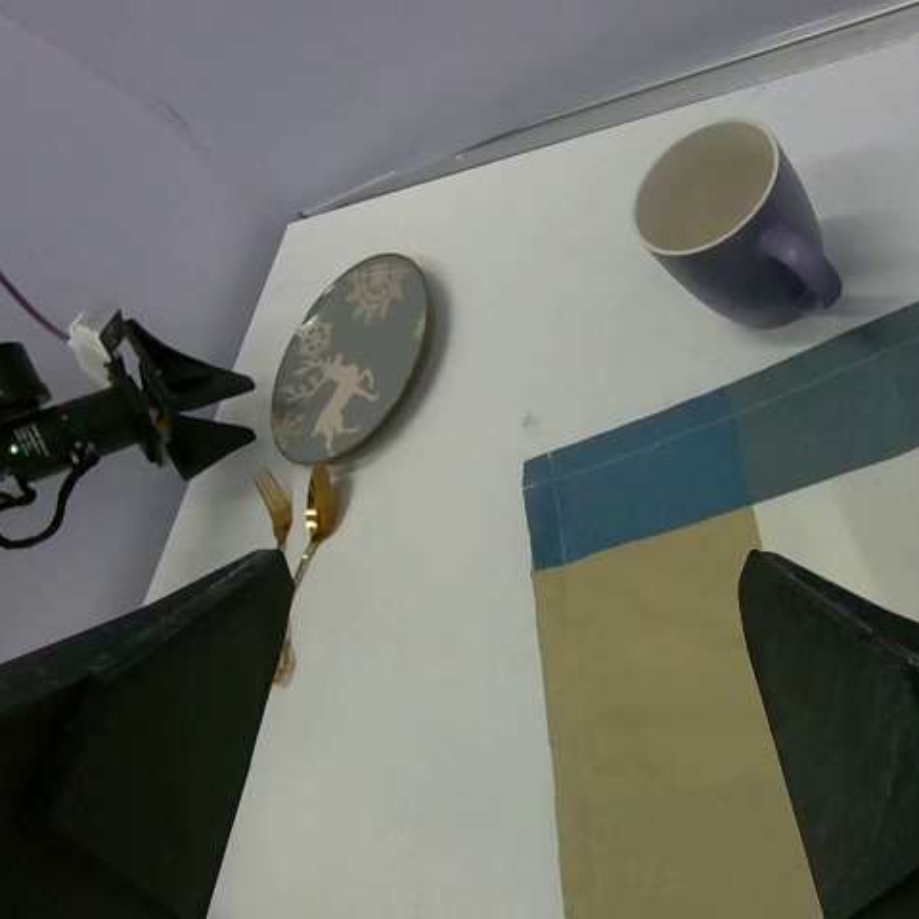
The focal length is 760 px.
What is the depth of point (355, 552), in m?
0.608
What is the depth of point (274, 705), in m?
0.600
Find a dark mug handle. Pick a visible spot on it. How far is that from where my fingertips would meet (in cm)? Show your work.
Where the fingertips would meet: at (510, 562), depth ≈ 14.9 cm
Dark mug handle: at (782, 244), depth ≈ 35.3 cm
Forward = object depth − fingertip depth = 35.3 − 14.9 = 20.4 cm
Right of the fingertips ≈ 12.8 cm
Down from the fingertips ≈ -12.1 cm
Straight-line distance = √(forward² + right² + down²) = √(20.4² + 12.8² + (-12.1)²) = 27.0 cm
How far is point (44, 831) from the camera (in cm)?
7.3
